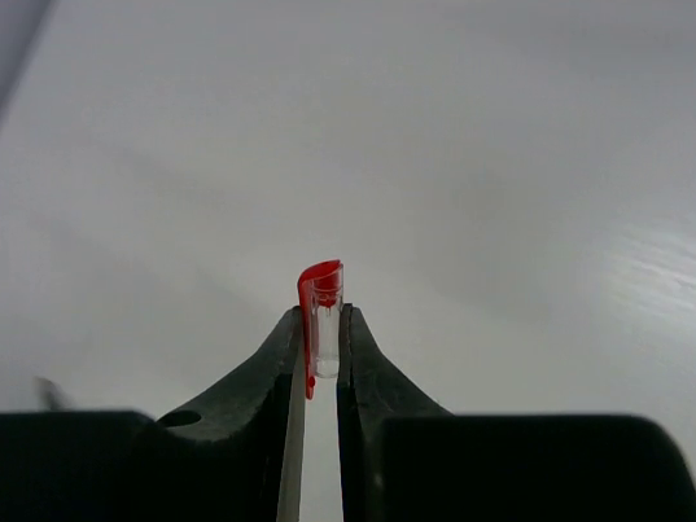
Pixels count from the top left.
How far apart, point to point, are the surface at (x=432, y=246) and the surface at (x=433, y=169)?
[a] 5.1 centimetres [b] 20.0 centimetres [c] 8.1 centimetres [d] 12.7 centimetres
a
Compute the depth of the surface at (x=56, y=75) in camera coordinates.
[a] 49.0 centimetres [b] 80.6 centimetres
a
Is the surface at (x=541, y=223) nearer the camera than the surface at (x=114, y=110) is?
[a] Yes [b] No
a
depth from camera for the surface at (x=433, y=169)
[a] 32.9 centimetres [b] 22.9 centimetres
a
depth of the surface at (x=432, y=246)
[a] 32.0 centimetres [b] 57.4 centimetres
a
